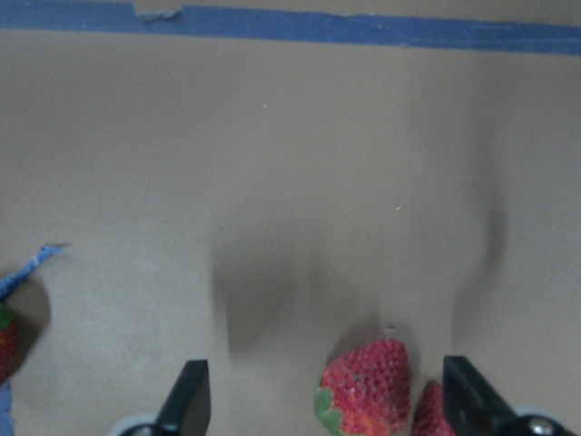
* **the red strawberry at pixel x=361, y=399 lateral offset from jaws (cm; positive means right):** 1.2
